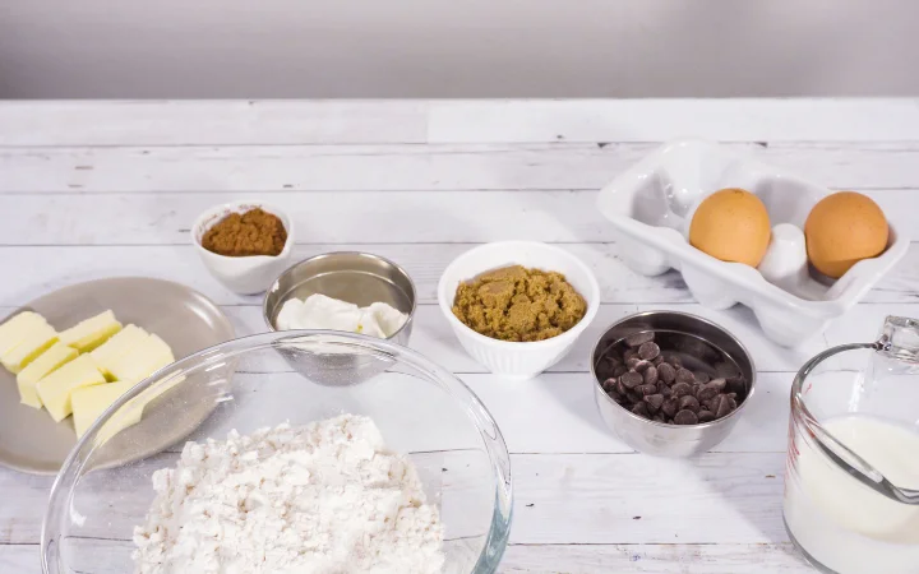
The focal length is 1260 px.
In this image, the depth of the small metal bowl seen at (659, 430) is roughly twenty-four inches.
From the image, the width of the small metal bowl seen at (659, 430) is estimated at three inches.
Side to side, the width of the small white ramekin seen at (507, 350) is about three inches.
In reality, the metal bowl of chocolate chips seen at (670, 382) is three inches wide.
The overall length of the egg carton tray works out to six inches.
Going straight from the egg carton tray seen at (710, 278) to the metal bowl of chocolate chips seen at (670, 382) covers three inches.
